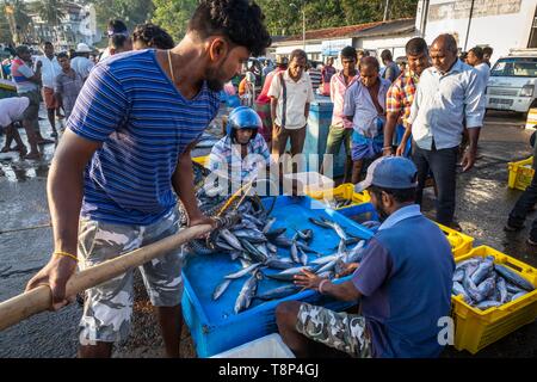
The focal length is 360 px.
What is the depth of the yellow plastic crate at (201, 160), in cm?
563.7
